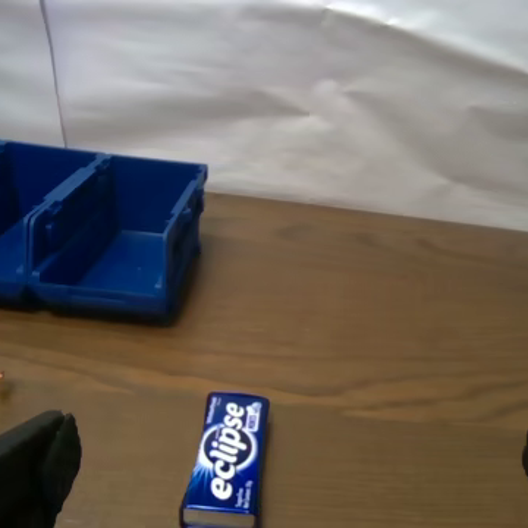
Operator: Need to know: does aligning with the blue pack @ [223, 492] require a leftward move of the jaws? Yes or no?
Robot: Yes.
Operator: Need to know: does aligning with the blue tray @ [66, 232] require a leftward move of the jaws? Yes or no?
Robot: Yes.
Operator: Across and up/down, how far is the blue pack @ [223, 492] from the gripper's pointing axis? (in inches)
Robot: Shift 1.7 inches to the left and 5.5 inches down.
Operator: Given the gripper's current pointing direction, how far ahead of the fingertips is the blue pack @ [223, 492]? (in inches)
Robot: About 3.4 inches along the axis.
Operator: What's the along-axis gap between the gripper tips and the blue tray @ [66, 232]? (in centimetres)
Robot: I'd say 27.4 centimetres.
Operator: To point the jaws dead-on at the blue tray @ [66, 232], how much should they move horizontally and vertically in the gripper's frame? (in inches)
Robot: To line the gripper up with the blue tray @ [66, 232] in its own frame, it should move 7.8 inches to the left and 3.2 inches down.
